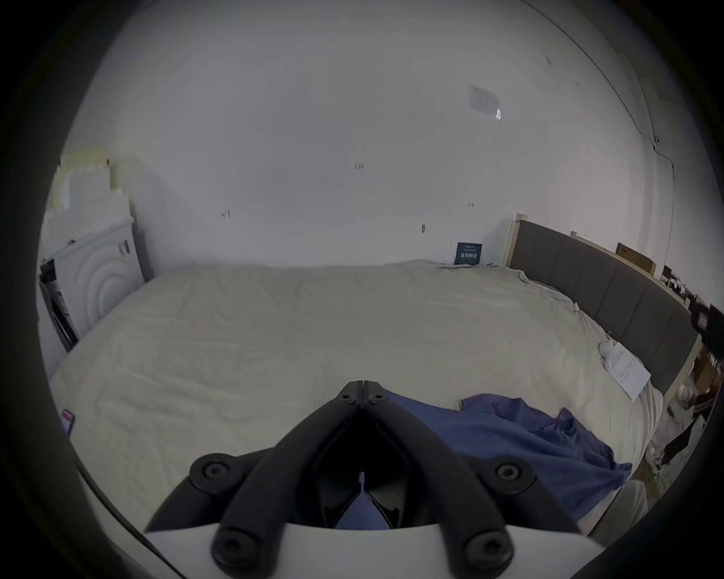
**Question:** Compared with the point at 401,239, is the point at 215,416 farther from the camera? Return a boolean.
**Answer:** false

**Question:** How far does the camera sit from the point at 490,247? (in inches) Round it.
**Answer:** 44 in

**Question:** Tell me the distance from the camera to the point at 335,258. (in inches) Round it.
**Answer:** 41 in

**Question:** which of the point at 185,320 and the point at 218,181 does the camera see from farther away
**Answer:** the point at 218,181

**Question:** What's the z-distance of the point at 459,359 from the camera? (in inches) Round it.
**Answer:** 18 in

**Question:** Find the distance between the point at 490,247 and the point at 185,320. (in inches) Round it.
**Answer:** 58 in

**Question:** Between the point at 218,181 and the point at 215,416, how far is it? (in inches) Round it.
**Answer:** 38 in

